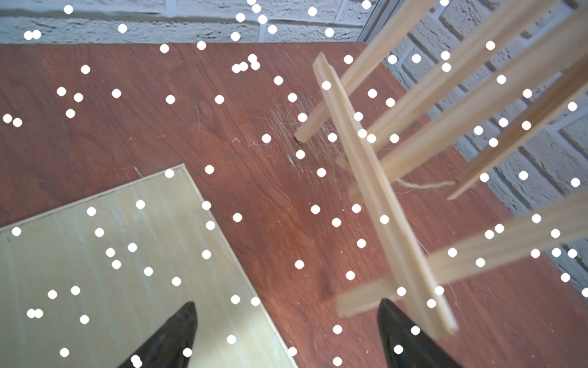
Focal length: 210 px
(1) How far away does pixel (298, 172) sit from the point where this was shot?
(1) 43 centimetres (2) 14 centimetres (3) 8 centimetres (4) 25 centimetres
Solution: (4)
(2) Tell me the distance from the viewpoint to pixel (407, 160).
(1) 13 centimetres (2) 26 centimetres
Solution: (1)
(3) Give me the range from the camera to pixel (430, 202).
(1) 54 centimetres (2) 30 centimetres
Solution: (2)
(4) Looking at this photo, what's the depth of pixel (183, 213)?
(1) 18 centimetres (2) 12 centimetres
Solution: (1)
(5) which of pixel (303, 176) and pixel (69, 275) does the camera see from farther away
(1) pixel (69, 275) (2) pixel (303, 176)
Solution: (2)
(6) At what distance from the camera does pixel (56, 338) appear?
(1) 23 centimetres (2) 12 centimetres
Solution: (2)
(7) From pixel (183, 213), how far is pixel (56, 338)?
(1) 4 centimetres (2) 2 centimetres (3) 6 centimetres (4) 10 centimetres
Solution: (4)
